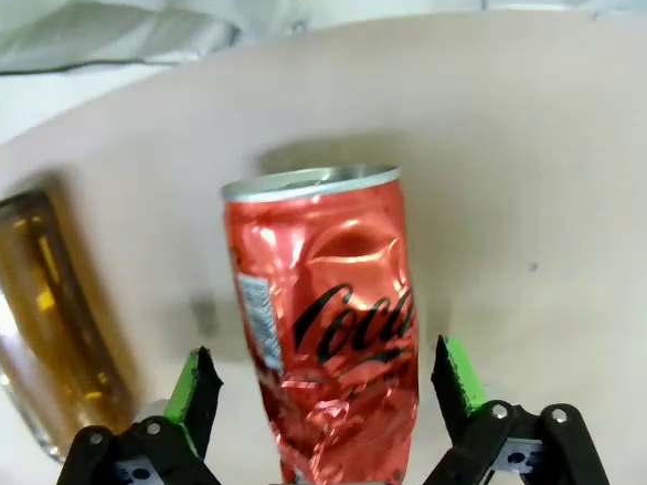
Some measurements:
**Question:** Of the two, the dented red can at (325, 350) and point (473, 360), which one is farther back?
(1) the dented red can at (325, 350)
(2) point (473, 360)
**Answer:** 2

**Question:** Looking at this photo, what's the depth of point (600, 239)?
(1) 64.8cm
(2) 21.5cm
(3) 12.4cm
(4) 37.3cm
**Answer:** 3

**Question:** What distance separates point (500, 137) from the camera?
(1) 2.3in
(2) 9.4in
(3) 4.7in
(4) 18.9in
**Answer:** 3

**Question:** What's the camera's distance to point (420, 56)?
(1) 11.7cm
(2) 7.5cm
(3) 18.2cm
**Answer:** 1

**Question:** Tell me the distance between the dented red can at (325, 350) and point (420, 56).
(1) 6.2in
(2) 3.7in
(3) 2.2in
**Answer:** 2

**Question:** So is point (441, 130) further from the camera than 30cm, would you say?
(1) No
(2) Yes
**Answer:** 1

